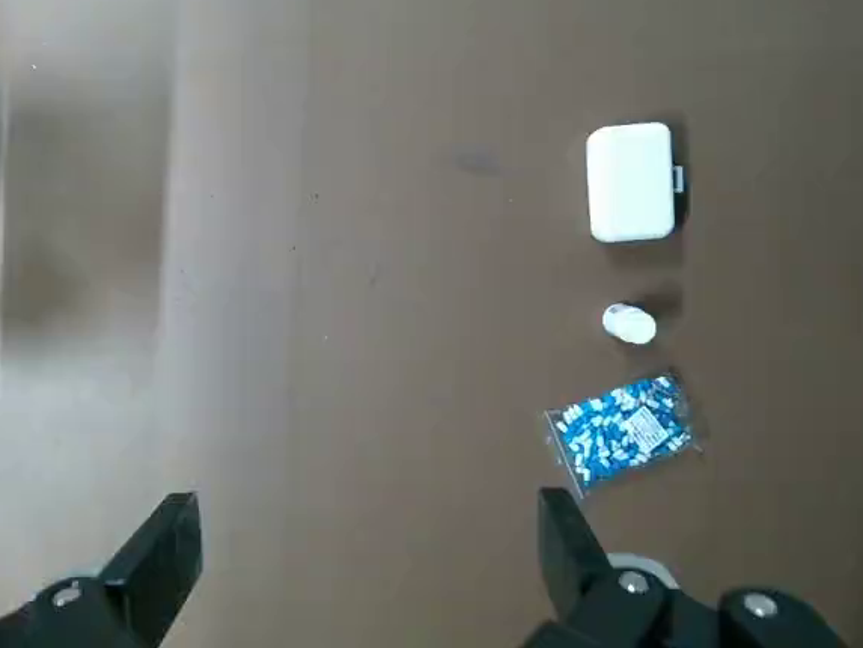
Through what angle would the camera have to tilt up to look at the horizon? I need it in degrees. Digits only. 81
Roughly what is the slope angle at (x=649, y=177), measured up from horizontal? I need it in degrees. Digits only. 3
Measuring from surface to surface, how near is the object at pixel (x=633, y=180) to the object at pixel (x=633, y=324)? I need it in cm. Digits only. 6
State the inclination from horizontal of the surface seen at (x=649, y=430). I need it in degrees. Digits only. 4
